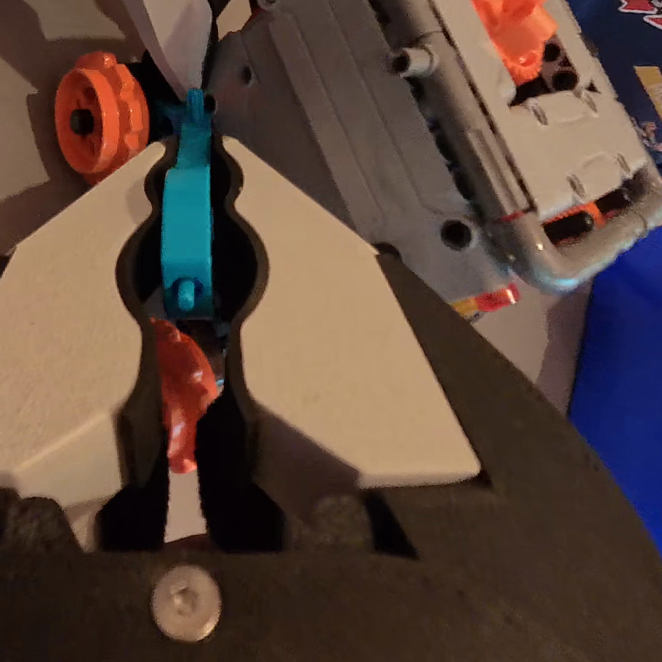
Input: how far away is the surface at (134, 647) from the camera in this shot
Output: 5.1 cm
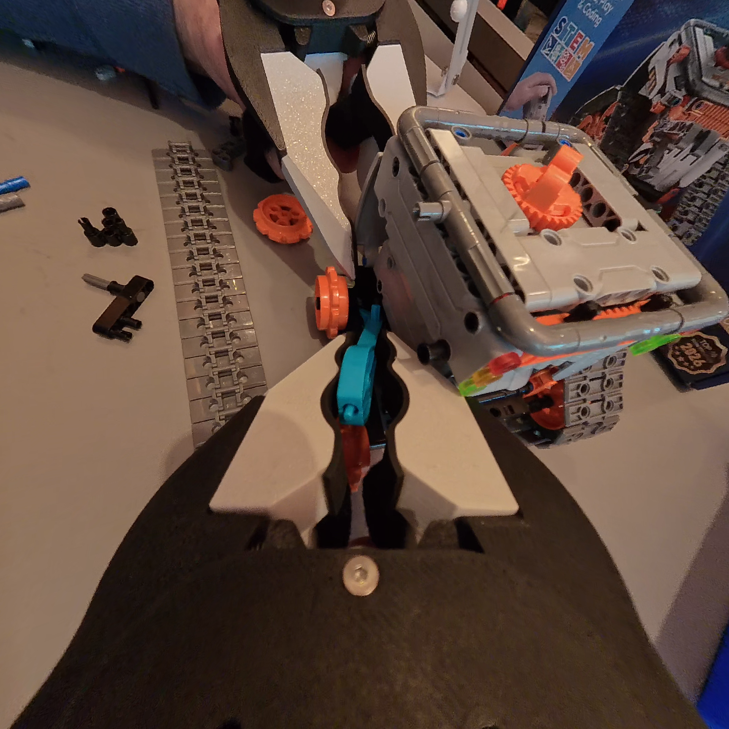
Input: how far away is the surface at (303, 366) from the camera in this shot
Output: 10.6 cm
